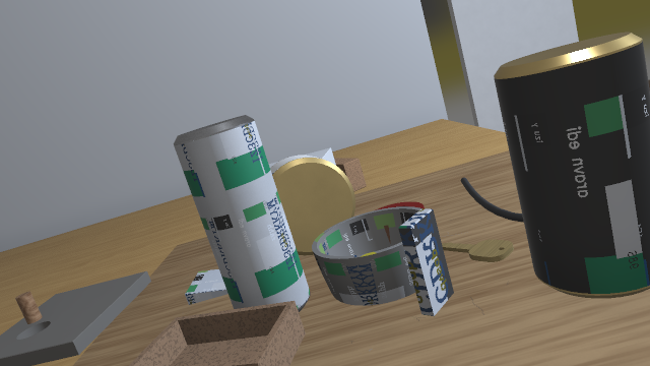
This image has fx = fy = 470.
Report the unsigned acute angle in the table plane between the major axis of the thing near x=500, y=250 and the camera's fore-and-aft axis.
39 degrees
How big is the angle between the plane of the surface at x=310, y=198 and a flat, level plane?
90 degrees
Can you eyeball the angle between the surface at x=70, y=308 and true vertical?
90 degrees
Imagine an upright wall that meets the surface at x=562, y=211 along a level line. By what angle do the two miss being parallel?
0 degrees
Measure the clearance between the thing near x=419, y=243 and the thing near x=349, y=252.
1 cm
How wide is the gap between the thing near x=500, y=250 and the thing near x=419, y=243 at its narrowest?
4 cm
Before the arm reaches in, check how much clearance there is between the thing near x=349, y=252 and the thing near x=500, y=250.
1 cm
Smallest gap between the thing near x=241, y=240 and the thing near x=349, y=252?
1 cm
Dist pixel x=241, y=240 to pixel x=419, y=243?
11 cm
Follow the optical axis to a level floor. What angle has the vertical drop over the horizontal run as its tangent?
12 degrees
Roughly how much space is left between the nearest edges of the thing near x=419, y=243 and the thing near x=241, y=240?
8 cm
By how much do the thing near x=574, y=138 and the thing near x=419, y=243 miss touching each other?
5 cm
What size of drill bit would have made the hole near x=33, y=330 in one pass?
3 cm
